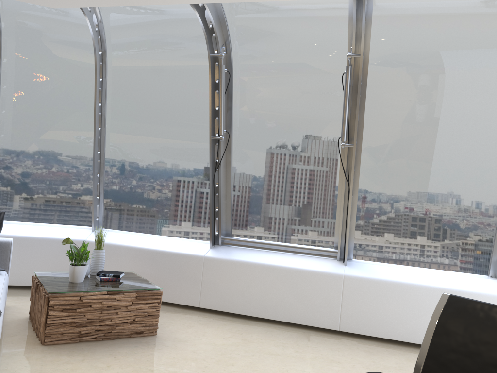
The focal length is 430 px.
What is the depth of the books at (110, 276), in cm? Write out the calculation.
Edges: (96, 274), (122, 276)
Real size ≈ 25.4 cm
Apparent size = √((122 - 96)² + (276 - 274)²) = 26 px
Depth = focal length × real size / apparent size = 430 × 25.4 / 26 = 420.1 cm
